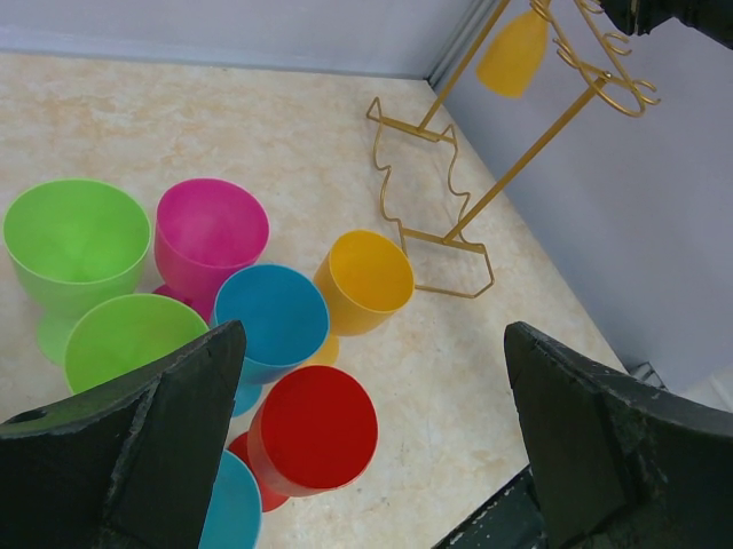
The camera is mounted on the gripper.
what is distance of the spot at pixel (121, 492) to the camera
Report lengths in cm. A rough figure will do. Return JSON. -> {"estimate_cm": 8}
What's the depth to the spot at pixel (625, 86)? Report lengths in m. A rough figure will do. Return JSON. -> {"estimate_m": 0.43}
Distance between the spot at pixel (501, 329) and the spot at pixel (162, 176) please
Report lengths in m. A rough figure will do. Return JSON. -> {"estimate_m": 0.51}
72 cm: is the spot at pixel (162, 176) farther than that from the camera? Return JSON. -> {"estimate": false}
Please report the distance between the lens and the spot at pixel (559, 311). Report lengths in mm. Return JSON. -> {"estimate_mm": 761}
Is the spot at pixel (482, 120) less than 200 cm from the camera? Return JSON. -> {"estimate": true}
